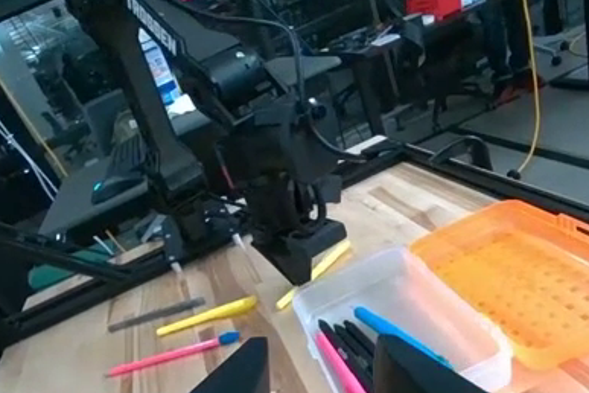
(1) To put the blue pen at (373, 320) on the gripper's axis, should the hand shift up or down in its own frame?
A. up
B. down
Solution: B.
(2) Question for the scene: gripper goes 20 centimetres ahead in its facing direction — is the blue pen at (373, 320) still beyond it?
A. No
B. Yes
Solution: B.
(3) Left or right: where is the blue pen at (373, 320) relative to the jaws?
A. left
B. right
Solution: B.
